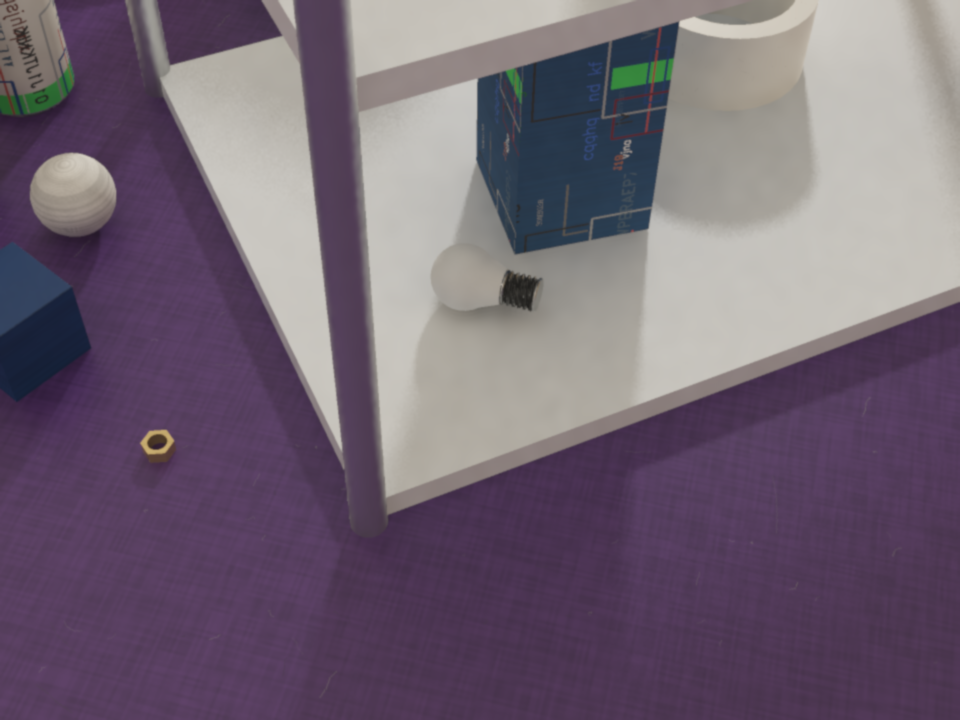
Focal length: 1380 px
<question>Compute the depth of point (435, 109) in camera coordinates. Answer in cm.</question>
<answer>About 74.7 centimetres</answer>
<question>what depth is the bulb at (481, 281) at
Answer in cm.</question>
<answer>About 63.2 centimetres</answer>
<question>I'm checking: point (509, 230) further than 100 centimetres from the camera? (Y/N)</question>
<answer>N</answer>
